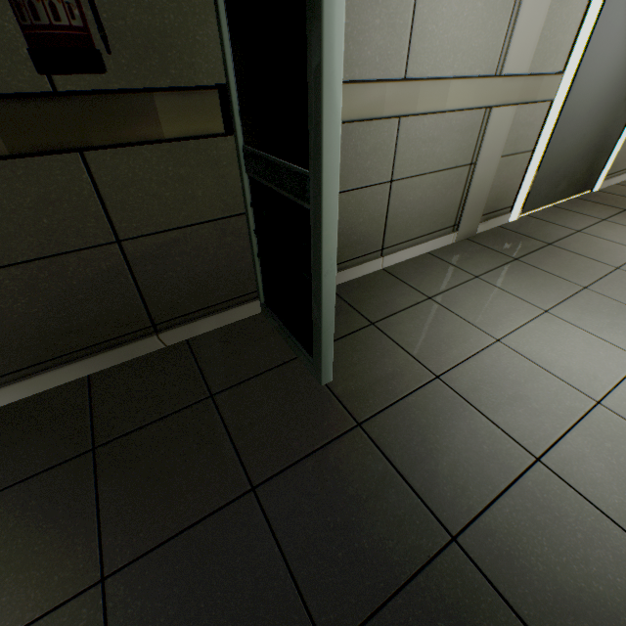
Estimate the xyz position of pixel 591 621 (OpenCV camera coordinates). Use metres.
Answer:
(0.78, 0.87, 0.88)

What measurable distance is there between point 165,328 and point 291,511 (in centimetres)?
116

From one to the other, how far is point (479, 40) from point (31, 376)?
3.04m

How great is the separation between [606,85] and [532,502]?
369cm

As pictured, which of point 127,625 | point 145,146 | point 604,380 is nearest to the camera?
point 127,625

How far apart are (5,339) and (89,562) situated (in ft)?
3.27

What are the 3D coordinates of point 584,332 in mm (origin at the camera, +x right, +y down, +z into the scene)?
(1586, 111, 1829)

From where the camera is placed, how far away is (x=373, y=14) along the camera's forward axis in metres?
1.47

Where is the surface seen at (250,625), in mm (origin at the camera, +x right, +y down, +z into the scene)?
(-175, 881, 882)

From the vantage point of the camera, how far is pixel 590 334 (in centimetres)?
181

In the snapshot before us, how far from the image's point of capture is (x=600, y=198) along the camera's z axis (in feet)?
12.0

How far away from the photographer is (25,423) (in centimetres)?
141

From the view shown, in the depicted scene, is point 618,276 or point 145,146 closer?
point 145,146

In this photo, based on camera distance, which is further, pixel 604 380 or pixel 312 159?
pixel 604 380

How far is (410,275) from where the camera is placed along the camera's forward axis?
2357 millimetres

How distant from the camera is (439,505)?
44.0 inches

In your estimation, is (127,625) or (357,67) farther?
(357,67)

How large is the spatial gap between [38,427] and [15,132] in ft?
3.88

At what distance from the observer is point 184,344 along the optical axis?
70.7 inches

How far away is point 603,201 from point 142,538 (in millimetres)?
5032

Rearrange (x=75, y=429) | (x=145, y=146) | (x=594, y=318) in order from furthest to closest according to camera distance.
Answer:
(x=594, y=318) > (x=75, y=429) > (x=145, y=146)

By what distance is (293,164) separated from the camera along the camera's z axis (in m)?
1.12

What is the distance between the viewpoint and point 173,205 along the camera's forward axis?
1.44 metres
